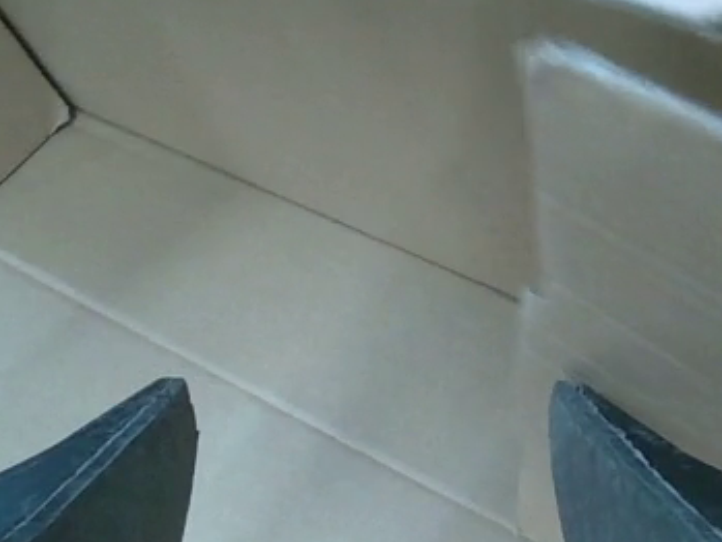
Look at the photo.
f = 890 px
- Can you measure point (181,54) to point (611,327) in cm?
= 15.4
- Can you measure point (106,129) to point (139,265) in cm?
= 5.5
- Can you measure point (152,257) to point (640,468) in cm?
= 20.9
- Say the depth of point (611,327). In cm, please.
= 12.1
